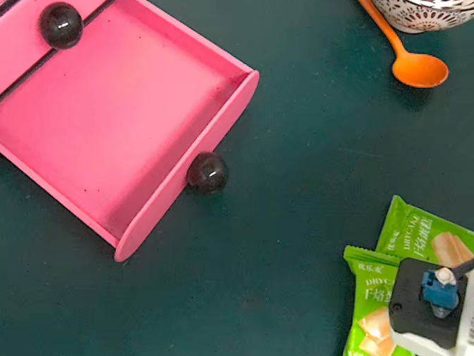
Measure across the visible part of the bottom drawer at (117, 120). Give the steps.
True size ~ 16.4 cm
Edges: (50, 194), (197, 34)
Apparent size = sqrt((197 - 50)**2 + (194 - 34)**2) = 217 px
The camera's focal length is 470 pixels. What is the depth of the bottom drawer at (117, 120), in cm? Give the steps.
Distance from the camera = focal length * true size / apparent size = 470 * 16.4 / 217 = 35.5 cm
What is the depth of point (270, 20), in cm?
44.2
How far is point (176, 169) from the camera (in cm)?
33.4
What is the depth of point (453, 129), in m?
0.384
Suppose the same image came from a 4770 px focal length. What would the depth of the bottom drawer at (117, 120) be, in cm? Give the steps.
Distance from the camera = focal length * true size / apparent size = 4770 * 16.4 / 217 = 360.5 cm
